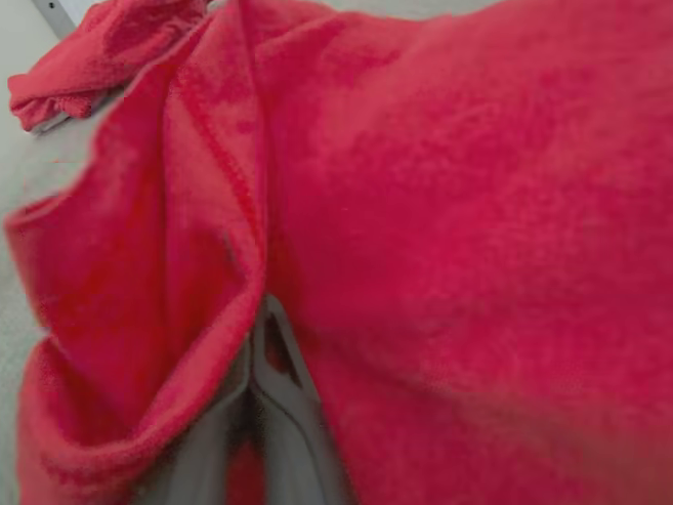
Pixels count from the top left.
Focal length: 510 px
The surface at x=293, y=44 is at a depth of 0.106 m.
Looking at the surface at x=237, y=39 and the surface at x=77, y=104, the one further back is the surface at x=77, y=104.
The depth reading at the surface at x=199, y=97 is 0.101 m.
